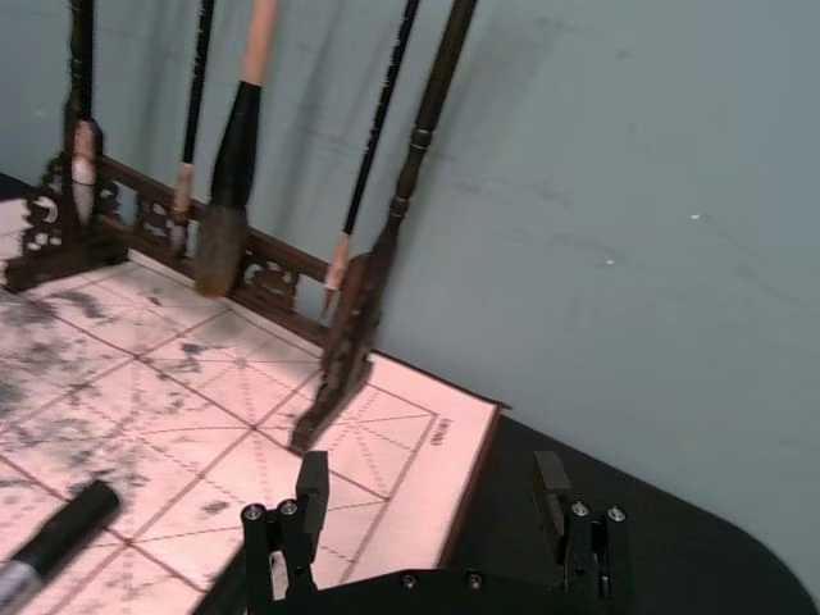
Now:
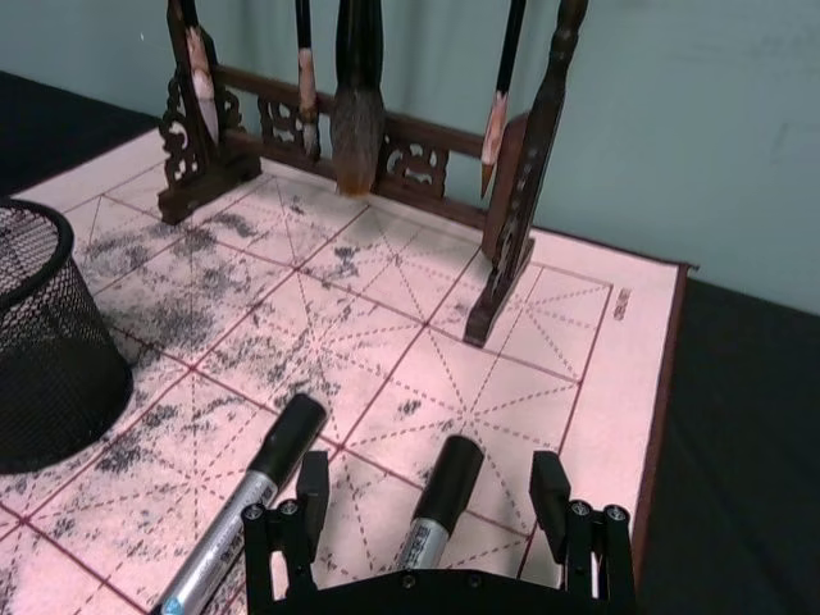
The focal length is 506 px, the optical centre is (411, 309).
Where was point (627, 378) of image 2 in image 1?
[431, 499]
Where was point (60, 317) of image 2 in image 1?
out of view
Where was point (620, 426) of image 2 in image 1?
[415, 543]
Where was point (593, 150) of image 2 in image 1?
[434, 295]
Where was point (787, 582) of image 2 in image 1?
out of view
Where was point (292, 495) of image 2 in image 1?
[53, 591]
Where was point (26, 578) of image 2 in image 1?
out of view
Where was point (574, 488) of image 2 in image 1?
hidden
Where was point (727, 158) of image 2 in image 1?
[535, 319]
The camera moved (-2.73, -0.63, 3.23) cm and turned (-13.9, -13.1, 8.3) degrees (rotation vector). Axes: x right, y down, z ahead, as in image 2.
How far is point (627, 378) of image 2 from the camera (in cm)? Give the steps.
Same point in image 1: (431, 499)
Lens distortion: small
Without the rotation = (431, 499) rotated by (13.9, 13.1, -8.3) degrees = (564, 360)
Disparity in x = 564 − 627 = -63 px
Pixels from centre = 564 − 411 = 153 px
Depth = (focal length × move right − pixels from centre × move ahead) ÷ disparity = (506 × (-2.73) − 153 × 3.23) ÷ (-63) = (-1381.38 − 494.19) ÷ (-63) = -1875.57 ÷ (-63) = 29.8 cm
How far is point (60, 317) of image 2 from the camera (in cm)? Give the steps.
Same point in image 1: out of view, so can't triangulate
Depth by eye ≈ 21.7 cm
